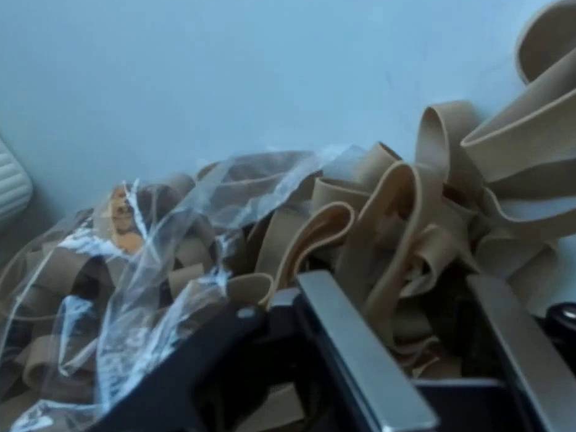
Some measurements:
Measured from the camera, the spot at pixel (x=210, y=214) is 0.16 m away.
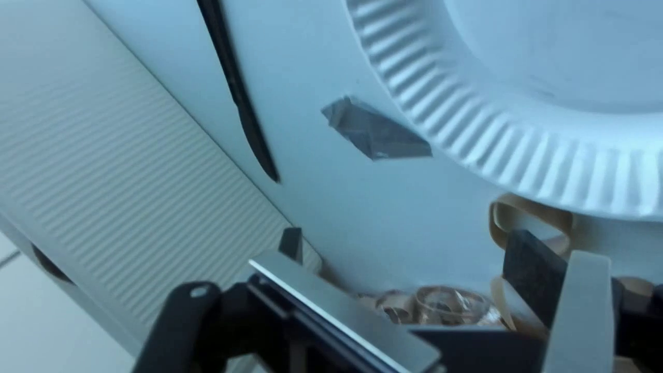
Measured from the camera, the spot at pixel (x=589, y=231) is 0.20 m away.
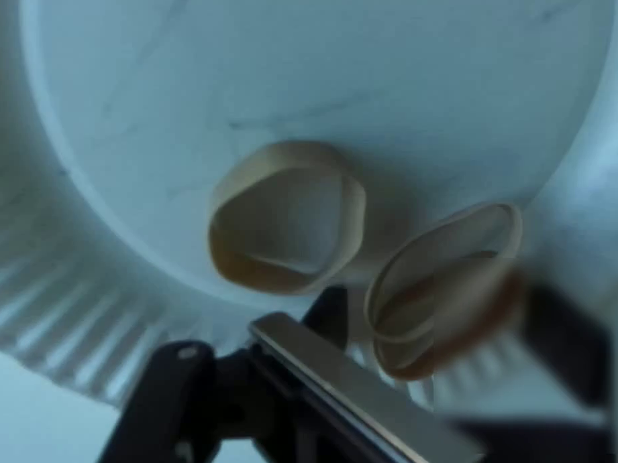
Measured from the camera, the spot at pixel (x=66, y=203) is 0.16 m away.
